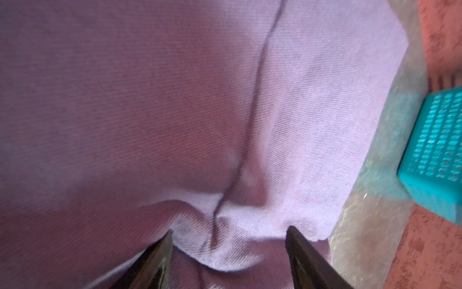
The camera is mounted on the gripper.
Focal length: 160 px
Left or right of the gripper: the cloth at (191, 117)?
Left.
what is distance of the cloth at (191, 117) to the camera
9.3 centimetres.
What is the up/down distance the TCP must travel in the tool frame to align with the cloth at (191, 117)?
5.8 centimetres up.
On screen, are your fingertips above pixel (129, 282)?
Yes.
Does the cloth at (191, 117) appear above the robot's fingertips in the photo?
Yes.
